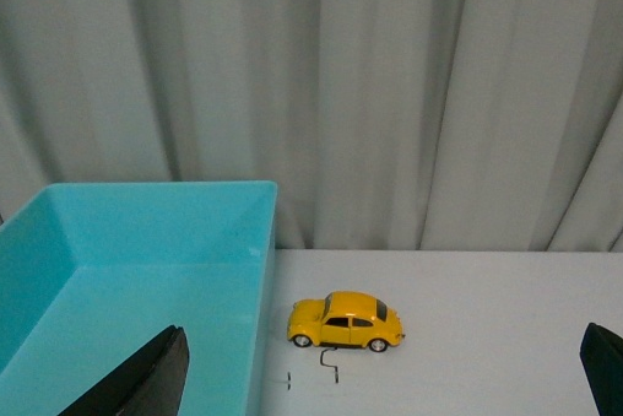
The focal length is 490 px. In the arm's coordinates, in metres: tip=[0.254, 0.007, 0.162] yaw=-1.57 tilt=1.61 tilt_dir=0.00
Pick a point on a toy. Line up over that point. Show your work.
Toy: pixel (351, 318)
Where the gripper would land: below the image
Offset right in the image ≈ 0.013 m
Offset up in the image ≈ 0.268 m
Image right, in the arm's axes = (cos(yaw), sin(yaw)) = (cos(-1.57), sin(-1.57)) = (0.001, -1.000)
Image up, in the arm's axes = (-sin(yaw), cos(yaw)) = (1.000, 0.001)
Move = offset right × image right + offset up × image up = 0.013 × (0.001, -1.000) + 0.268 × (1.000, 0.001) = (0.268, -0.013) m
Goal = tip + move = (0.254, 0.007) + (0.268, -0.013) = (0.522, -0.006) m
Distance to move = √(0.268² + (-0.013)²) = 0.268 m
Lined up before moving (within 0.02 m)? 0.268 ≥ 0.02, so no
